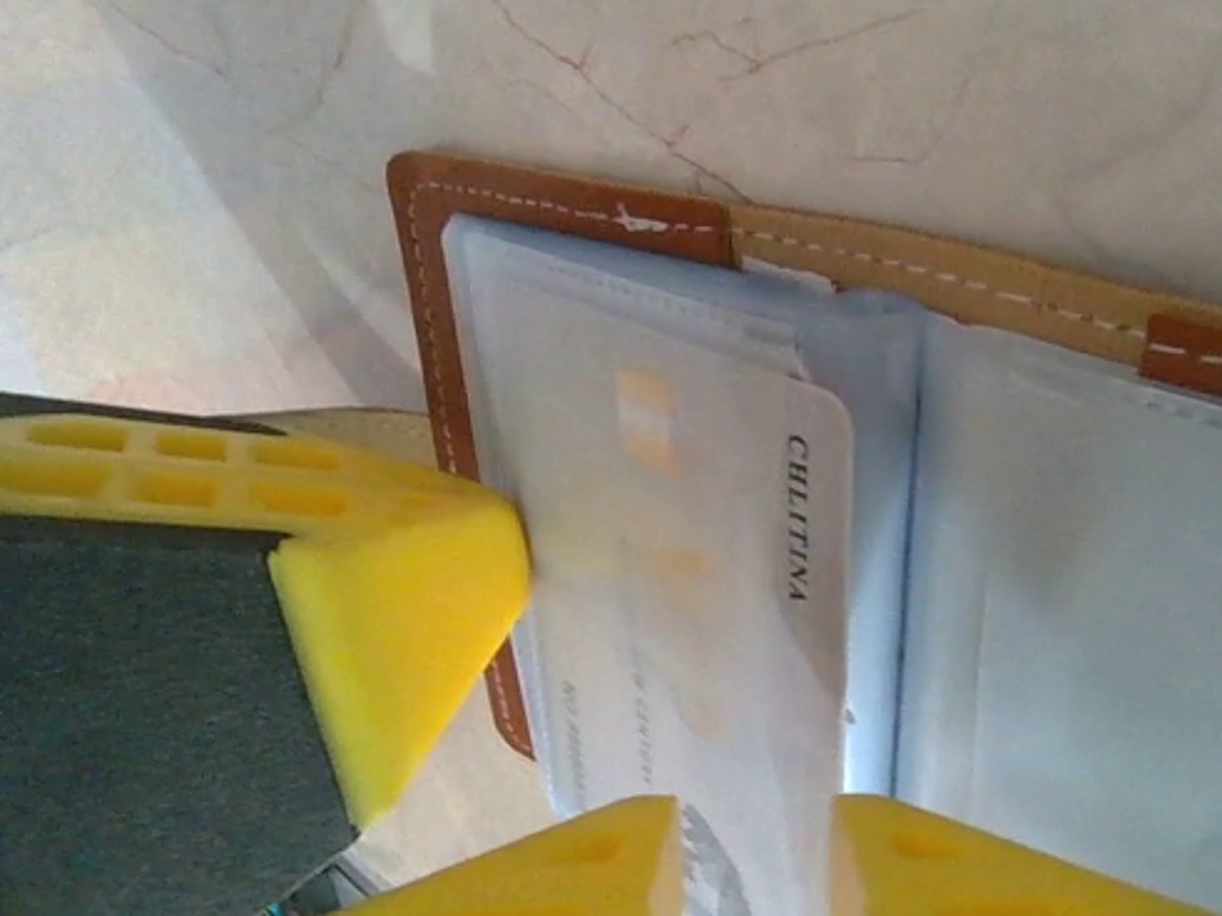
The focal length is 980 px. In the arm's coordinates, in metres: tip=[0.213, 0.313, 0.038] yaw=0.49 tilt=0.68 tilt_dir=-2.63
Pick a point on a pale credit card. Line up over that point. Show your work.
Pale credit card: at (698, 551)
Spot straight below the gripper: (842, 756)
Error right in the picture ≈ -0.020 m
Error up in the picture ≈ 0.018 m
Picture right, in the arm's axes = (cos(yaw), sin(yaw)) = (cos(0.49), sin(0.49)) = (0.882, 0.471)
Picture up, in the arm's axes = (-sin(yaw), cos(yaw)) = (-0.471, 0.882)
Move = error right · picture right + error up · picture up = -0.020 · (0.882, 0.471) + 0.018 · (-0.471, 0.882) = (-0.026, 0.006) m
Target = tip + move = (0.213, 0.313) + (-0.026, 0.006) = (0.187, 0.319) m
Distance to move = √((-0.026)² + 0.006²) = 0.027 m
Lined up to begin with (within 0.02 m)? 0.027 ≥ 0.02, so no
